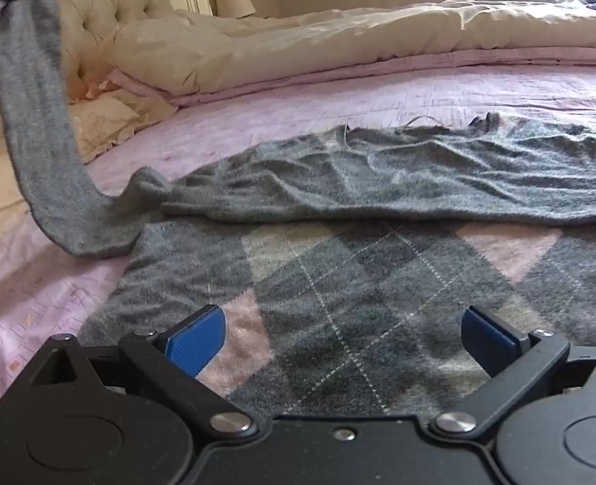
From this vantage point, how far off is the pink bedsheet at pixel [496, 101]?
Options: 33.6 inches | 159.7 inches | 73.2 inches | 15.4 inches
15.4 inches
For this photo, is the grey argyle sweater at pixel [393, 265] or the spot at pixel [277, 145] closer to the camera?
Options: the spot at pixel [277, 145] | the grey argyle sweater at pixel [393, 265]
the grey argyle sweater at pixel [393, 265]
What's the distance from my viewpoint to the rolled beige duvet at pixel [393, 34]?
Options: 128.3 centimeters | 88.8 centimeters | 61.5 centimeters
61.5 centimeters
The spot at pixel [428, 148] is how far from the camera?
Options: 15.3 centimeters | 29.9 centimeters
29.9 centimeters
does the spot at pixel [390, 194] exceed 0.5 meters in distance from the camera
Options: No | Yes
No
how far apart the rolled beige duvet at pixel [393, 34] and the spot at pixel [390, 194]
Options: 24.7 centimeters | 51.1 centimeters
51.1 centimeters
